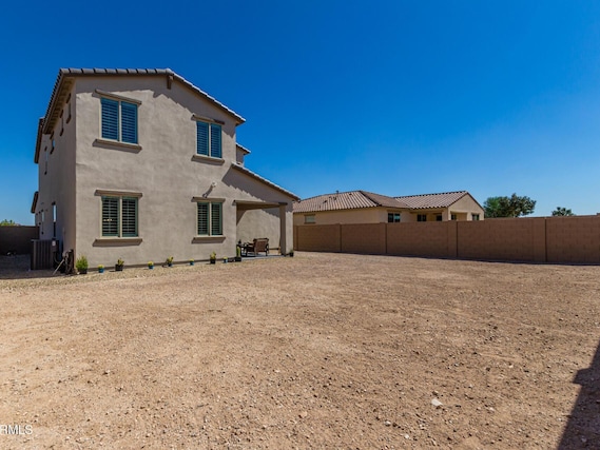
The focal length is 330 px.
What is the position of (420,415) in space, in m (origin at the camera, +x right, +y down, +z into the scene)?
(1.03, 1.64, 2.87)

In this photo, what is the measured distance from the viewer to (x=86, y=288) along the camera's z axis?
901cm

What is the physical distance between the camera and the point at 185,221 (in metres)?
14.2

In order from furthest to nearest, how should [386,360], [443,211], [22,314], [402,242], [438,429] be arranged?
[443,211] → [402,242] → [22,314] → [386,360] → [438,429]

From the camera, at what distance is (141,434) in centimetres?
257

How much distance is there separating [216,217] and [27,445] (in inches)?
525

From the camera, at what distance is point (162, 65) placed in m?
13.8

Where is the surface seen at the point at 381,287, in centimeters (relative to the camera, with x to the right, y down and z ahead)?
(222, 171, 911)

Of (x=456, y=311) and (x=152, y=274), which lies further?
(x=152, y=274)

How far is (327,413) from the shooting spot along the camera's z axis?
2.89 m

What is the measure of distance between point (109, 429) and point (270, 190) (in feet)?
49.7

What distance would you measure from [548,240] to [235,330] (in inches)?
655

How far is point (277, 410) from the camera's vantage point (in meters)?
2.93

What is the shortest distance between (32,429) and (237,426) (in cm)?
164

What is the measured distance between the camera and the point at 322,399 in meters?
3.11

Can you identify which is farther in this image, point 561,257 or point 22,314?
point 561,257

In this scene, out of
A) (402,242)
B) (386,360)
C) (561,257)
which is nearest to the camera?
(386,360)

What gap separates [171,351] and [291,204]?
47.2ft

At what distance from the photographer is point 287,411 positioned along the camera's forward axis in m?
2.92

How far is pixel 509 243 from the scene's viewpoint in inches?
665

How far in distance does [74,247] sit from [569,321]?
1384 centimetres

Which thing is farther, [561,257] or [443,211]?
[443,211]

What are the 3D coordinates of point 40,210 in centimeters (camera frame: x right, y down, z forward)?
(-1688, -96, 2132)
